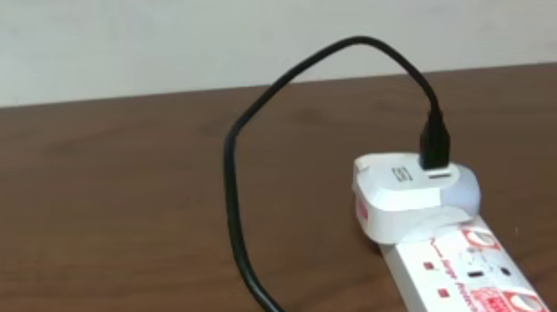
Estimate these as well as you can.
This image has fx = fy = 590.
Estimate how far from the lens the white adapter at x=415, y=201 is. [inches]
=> 13.4in.
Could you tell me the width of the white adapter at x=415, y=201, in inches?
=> 2.8in.
